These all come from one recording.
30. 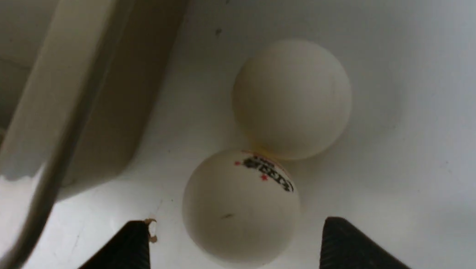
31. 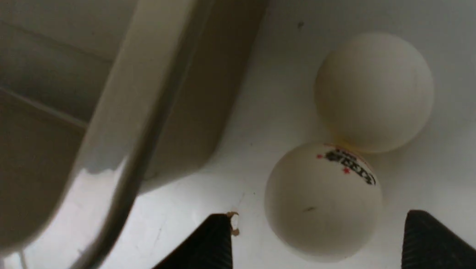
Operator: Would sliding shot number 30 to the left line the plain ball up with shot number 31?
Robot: no
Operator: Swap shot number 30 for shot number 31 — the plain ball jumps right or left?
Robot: right
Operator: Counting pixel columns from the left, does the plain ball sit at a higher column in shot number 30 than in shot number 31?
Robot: no
